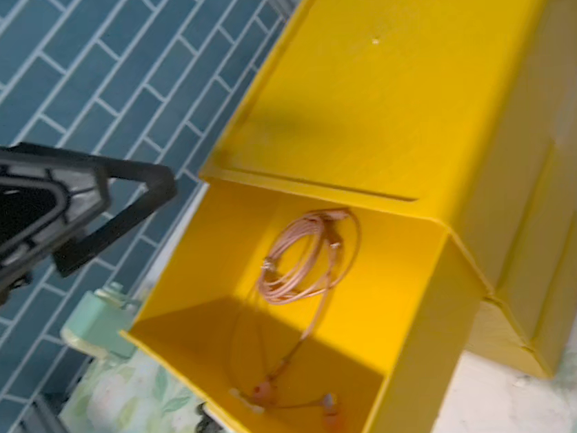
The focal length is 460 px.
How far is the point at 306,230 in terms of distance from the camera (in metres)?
0.32

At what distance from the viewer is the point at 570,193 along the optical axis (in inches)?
10.89

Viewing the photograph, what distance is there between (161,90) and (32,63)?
17.5cm

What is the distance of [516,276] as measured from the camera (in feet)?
0.77

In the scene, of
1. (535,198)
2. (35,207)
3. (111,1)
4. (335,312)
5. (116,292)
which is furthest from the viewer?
(111,1)

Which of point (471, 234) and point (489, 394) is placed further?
point (489, 394)

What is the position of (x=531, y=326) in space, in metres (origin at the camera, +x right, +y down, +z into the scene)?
(0.149, 0.063, 0.262)

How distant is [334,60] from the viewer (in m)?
0.29

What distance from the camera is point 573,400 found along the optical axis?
0.30 metres

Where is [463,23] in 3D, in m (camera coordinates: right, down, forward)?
(0.092, -0.092, 0.234)

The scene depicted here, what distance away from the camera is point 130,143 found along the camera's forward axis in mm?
785

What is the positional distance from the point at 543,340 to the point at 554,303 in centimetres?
2.5

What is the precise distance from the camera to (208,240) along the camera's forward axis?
32.4 cm

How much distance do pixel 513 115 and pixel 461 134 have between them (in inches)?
1.20

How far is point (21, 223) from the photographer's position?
18.2 centimetres

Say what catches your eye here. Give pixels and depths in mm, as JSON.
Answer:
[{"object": "pink earphones", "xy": [306, 256], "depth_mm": 318}]

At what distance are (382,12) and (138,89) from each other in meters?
0.58

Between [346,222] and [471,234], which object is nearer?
[471,234]
